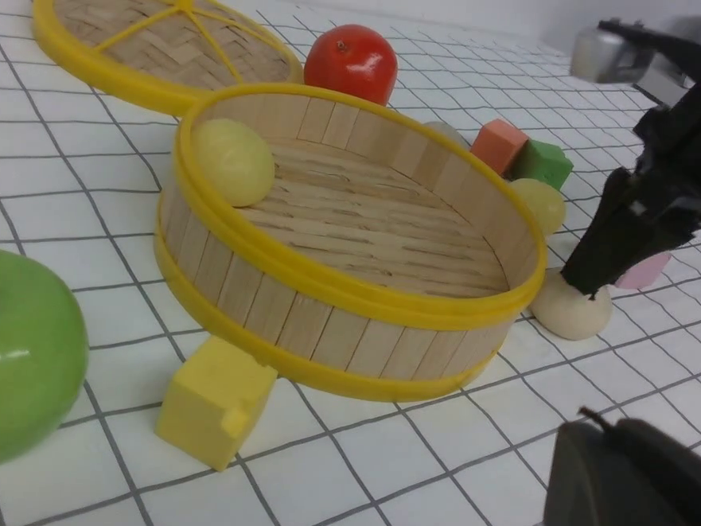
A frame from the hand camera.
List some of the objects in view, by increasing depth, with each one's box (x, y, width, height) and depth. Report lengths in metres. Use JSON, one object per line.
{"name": "yellow block", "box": [155, 336, 122, 135], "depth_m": 0.285}
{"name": "bamboo steamer basket", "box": [154, 84, 392, 317], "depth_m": 0.412}
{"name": "bamboo steamer basket", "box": [33, 0, 269, 115], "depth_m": 0.536}
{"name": "red apple", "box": [304, 25, 94, 80], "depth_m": 0.567}
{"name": "green block", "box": [511, 139, 62, 51], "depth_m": 0.603}
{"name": "red block", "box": [470, 119, 59, 57], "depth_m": 0.618}

